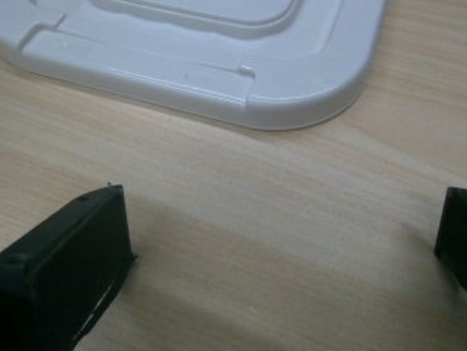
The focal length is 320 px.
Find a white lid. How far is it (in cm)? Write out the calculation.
Position in the image: (186, 51)
Edge pixels: (16, 65), (367, 65)
Size in the image = 367 - 16 = 351 px
True size ≈ 13.9 cm
Depth = focal length × true size / size in the image = 320 × 13.9 / 351 = 12.7 cm
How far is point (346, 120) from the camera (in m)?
0.119
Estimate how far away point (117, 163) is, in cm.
11.2
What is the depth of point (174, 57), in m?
0.121
